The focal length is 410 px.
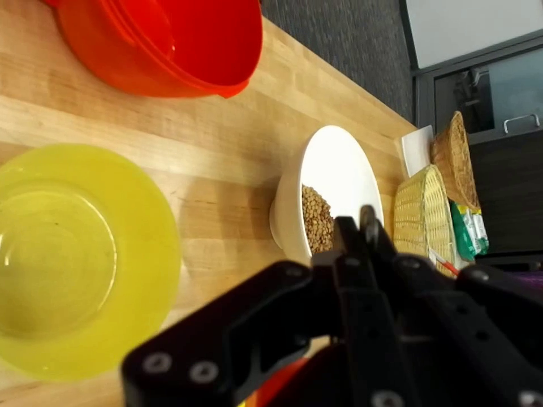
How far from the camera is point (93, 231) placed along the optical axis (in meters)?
0.269

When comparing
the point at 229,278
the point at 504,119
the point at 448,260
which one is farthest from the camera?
the point at 504,119

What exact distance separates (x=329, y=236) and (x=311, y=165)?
0.083 metres

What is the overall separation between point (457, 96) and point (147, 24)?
4507 millimetres

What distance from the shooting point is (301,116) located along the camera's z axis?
50.2 centimetres

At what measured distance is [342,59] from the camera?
2.994 metres

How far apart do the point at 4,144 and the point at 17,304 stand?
0.089 meters

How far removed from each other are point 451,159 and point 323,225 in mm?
562

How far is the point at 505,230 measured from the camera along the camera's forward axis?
4.423ft

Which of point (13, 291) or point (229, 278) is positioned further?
point (229, 278)

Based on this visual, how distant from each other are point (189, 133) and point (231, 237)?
0.320 feet

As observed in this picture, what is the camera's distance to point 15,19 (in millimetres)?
251

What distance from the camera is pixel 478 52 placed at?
13.132 feet

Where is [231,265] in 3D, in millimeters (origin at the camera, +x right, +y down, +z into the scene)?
(-35, 55, 366)

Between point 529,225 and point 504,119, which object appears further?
point 504,119

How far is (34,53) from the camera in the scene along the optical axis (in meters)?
0.257

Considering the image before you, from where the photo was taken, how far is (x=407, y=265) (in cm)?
12.6

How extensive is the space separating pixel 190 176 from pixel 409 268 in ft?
0.820

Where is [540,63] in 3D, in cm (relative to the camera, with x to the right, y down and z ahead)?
(248.0, -129.2, 374.3)

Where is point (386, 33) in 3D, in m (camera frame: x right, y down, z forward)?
(1.092, -1.619, 3.901)

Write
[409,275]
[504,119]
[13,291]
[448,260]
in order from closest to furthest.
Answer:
[409,275]
[13,291]
[448,260]
[504,119]

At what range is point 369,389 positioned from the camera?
0.232 feet
